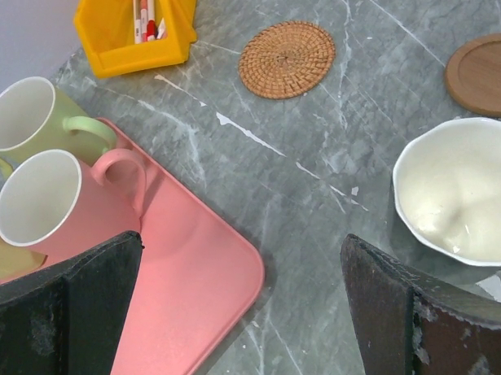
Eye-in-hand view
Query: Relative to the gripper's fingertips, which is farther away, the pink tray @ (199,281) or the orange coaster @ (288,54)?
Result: the orange coaster
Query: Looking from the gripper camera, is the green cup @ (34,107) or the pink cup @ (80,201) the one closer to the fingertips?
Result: the pink cup
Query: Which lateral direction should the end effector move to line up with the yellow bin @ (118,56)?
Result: left
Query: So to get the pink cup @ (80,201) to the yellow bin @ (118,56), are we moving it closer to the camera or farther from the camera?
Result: farther
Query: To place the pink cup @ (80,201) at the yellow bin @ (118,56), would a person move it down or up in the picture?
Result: up
